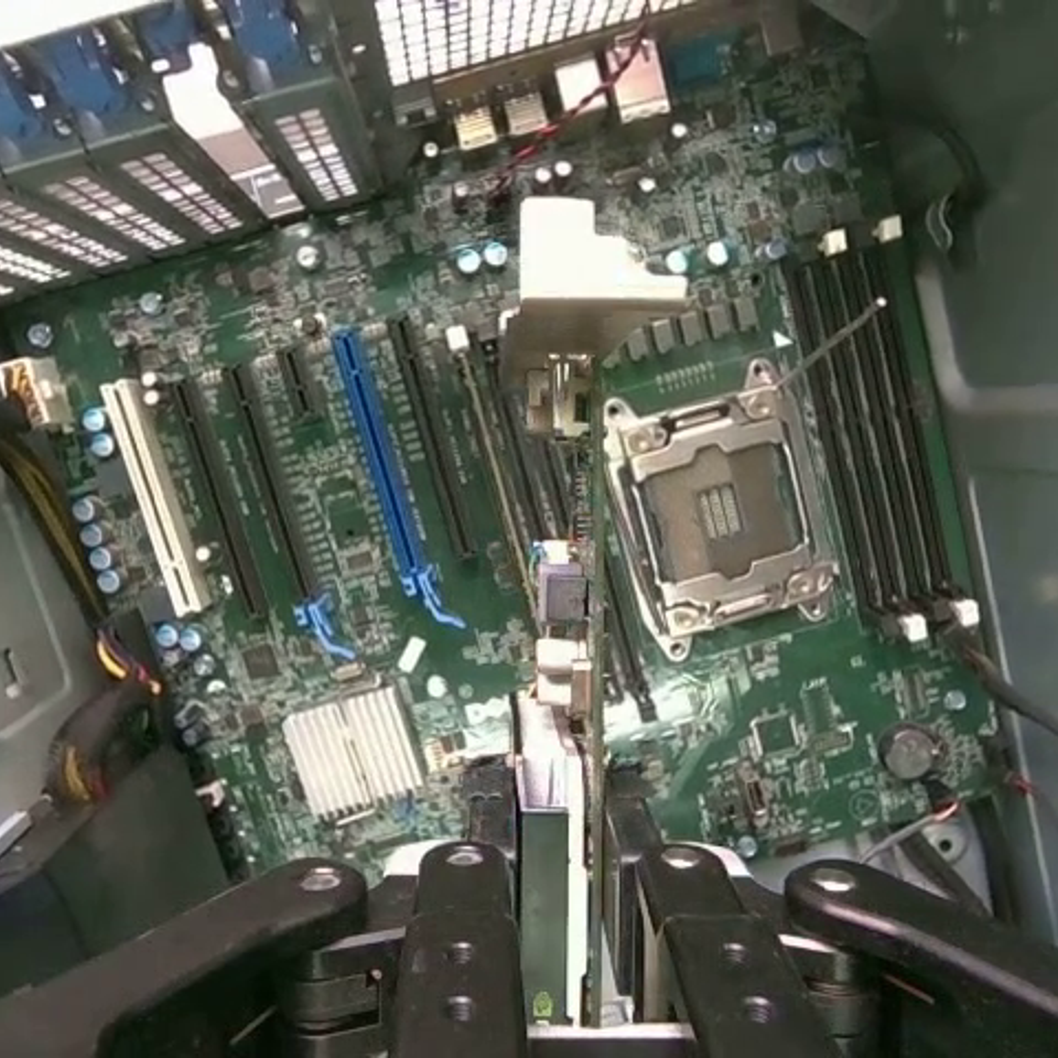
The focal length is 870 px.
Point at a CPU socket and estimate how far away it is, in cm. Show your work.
Position in the image: (710, 479)
Edge pixels: (692, 406), (748, 617)
Size in the image = √((748 - 692)² + (617 - 406)²) = 218 px
True size ≈ 8.3 cm
Distance = focal length · true size / size in the image = 870 · 8.3 / 218 = 33.1 cm
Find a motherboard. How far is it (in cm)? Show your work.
Position in the image: (318, 497)
Edge pixels: (159, 658), (932, 383)
Size in the image = √((932 - 159)² + (658 - 383)²) = 820 px
True size ≈ 30.5 cm
Distance = focal length · true size / size in the image = 870 · 30.5 / 820 = 32.4 cm
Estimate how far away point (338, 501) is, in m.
0.321
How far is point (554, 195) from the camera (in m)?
0.309
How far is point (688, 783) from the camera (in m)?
0.342
